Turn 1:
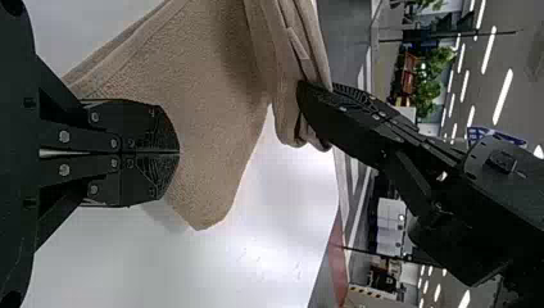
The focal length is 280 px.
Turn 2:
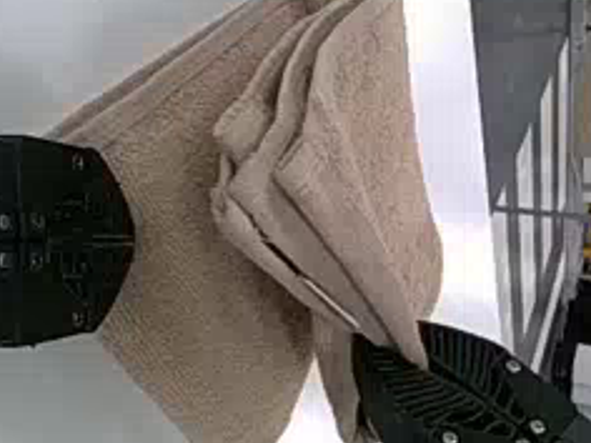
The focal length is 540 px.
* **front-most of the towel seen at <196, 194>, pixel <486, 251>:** the towel seen at <196, 194>
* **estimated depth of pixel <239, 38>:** 0.213 m
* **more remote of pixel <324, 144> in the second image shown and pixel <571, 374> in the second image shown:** pixel <571, 374> in the second image shown
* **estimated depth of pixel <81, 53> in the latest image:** 0.192 m
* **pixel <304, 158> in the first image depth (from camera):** 0.560 m
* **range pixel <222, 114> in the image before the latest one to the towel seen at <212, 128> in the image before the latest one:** 0.019 m
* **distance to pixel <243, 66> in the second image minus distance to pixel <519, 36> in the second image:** -3.789 m
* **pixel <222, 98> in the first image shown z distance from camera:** 0.274 m
